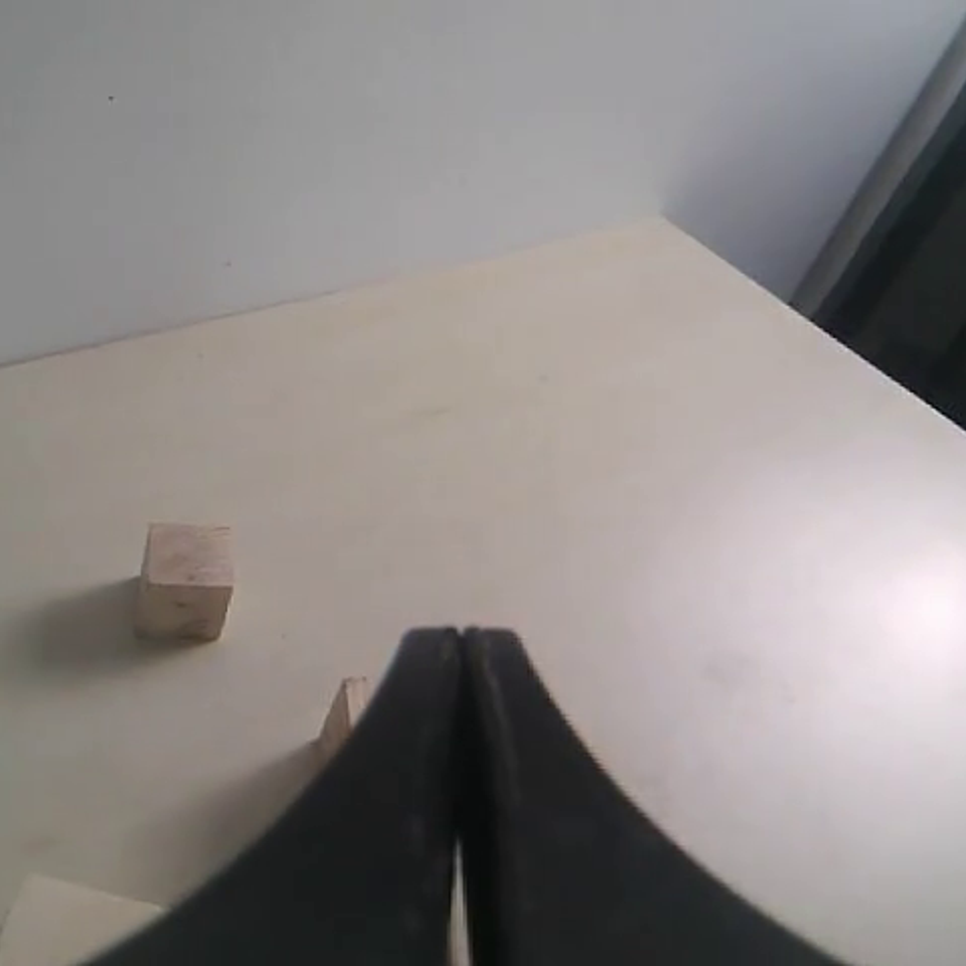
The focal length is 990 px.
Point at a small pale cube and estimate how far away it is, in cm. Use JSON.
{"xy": [188, 572], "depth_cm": 46.2}
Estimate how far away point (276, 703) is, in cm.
47.2
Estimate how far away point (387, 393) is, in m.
0.680
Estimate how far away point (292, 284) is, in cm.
71.7
